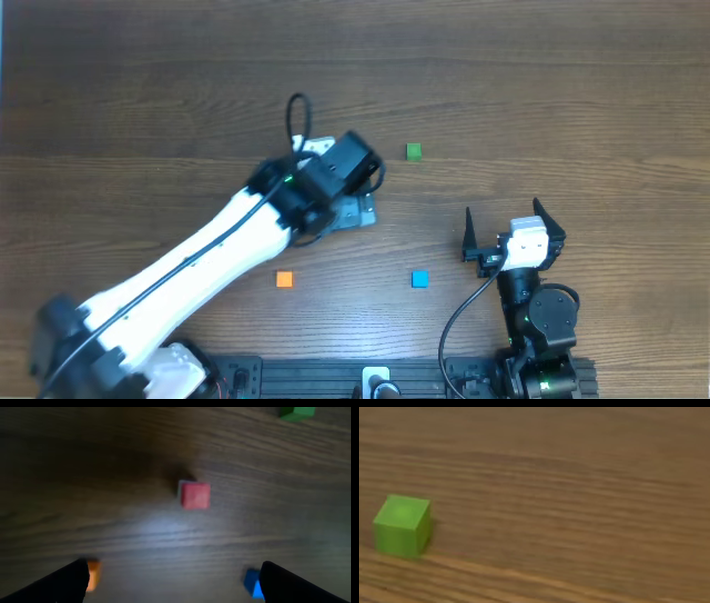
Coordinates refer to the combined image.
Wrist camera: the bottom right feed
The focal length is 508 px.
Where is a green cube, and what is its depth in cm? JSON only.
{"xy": [401, 526], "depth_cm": 30.3}
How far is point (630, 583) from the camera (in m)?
0.318
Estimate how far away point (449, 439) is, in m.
0.422
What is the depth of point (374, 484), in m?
0.363
